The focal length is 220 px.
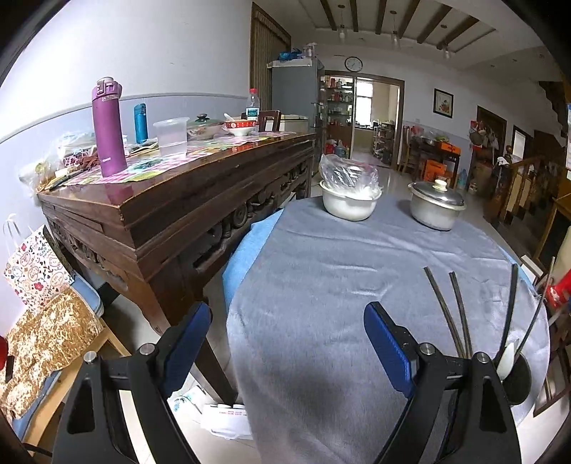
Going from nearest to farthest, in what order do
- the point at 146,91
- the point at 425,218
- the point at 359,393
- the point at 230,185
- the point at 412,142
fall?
the point at 359,393
the point at 230,185
the point at 425,218
the point at 146,91
the point at 412,142

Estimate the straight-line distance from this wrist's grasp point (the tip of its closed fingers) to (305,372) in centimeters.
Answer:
17.5

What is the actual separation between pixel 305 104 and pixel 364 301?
295.4cm

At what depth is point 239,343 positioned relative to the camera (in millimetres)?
283

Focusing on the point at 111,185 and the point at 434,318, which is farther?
the point at 434,318

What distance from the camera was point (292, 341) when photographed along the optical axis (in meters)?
0.287

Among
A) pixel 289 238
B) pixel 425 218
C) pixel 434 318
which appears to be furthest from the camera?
pixel 425 218

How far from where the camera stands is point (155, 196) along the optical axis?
237 mm

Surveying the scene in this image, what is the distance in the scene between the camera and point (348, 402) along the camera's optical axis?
207 millimetres

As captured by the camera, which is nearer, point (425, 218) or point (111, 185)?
point (111, 185)

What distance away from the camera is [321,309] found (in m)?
0.336

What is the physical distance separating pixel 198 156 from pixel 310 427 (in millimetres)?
458

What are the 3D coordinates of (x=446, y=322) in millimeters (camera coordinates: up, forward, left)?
(-137, 291, -285)

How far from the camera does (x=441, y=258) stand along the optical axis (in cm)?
44.9

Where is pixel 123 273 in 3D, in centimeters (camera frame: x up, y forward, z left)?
(-4.6, 28.5, 26.3)

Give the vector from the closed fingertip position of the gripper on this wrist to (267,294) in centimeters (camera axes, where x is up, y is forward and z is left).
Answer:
(-4.8, 23.0, 2.8)

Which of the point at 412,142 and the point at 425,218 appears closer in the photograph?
the point at 425,218

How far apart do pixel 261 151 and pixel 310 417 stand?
0.520m

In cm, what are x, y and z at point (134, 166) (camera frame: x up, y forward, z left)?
(16.7, 36.6, 32.2)

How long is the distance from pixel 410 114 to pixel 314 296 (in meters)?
4.881

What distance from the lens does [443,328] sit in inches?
11.07

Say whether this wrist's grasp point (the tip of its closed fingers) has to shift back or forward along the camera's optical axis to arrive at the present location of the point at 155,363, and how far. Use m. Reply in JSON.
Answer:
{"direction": "back", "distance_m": 0.066}

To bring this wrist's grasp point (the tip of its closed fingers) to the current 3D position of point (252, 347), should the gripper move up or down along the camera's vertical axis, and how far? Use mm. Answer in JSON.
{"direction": "down", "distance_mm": 106}

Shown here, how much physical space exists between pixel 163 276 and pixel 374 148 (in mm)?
5174

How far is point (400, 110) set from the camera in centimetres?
347.6

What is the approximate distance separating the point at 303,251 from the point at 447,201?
1.559 ft

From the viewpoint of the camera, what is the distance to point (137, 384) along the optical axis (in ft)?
0.166
